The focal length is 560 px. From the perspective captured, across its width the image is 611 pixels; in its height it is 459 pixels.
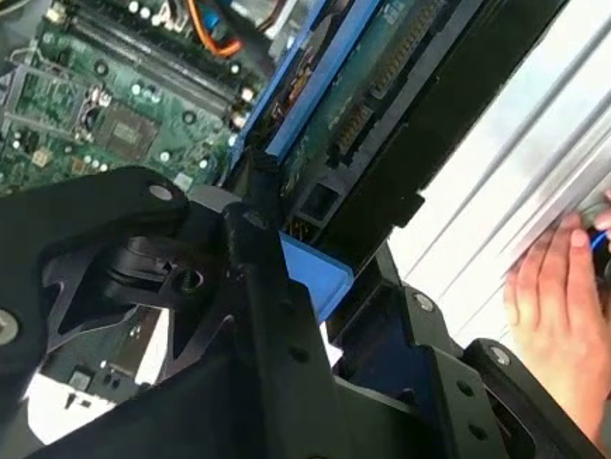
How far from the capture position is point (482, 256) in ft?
1.680

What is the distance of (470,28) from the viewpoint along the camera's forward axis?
0.108 meters

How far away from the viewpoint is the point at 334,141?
12.1 centimetres

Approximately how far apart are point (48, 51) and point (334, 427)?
1.386ft

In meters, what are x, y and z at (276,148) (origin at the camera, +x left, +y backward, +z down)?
(0.008, -0.156, -0.023)

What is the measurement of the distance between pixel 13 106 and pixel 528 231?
43.8cm

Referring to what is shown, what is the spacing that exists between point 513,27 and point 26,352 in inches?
3.89

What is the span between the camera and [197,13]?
1.169 feet

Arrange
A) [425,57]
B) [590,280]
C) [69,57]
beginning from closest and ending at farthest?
[425,57]
[69,57]
[590,280]

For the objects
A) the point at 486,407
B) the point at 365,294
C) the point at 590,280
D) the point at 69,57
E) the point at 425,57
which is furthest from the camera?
the point at 590,280

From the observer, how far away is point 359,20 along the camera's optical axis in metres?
0.134

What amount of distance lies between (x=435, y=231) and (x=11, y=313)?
46.0cm

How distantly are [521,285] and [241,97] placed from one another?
0.947 feet

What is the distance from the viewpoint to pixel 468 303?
1.763 feet

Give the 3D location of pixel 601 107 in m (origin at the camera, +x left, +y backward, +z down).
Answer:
(-0.229, -0.446, -0.094)

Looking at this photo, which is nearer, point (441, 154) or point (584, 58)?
point (441, 154)

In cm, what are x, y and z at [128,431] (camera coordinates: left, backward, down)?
(2.1, -6.5, 2.4)

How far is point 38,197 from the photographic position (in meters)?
0.088

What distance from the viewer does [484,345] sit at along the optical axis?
0.120 metres

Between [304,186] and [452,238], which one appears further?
[452,238]

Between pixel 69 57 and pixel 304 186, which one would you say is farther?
pixel 69 57

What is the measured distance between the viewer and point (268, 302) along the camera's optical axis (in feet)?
0.288
